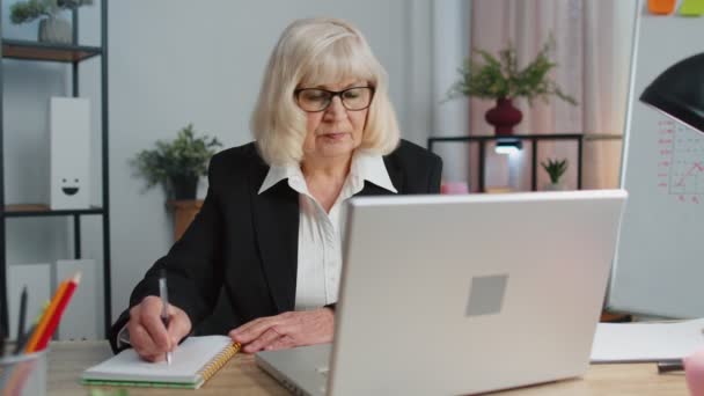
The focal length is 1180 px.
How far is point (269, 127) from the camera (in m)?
2.092
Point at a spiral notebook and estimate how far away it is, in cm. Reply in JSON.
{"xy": [161, 373], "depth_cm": 146.1}
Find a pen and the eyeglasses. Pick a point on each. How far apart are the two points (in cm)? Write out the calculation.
Pen: at (165, 305), depth ≈ 157.0 cm
Eyeglasses: at (327, 96), depth ≈ 204.0 cm
Gap in the image plane ≈ 37.8 cm
Depth gap = 204.0 - 157.0 = 47.0 cm
Distance = √(gap in the image plane² + depth gap²) = √(37.8² + 47.0²) = 60.3 cm
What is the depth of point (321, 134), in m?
2.056
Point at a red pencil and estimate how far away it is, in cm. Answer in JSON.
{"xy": [58, 313], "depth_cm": 123.2}
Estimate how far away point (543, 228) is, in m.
1.319
